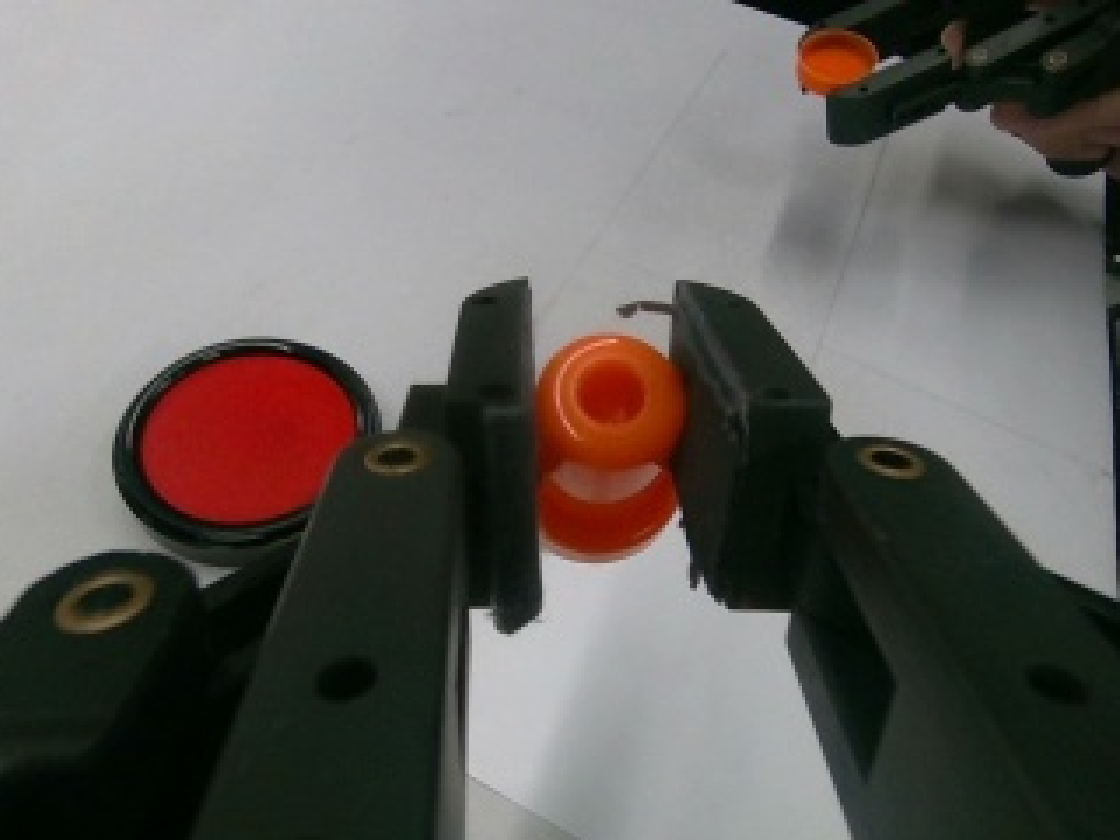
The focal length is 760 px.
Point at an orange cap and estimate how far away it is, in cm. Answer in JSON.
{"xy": [834, 50], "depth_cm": 26.7}
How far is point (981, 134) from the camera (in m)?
0.39
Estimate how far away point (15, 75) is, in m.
0.31
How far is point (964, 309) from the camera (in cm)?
30.2
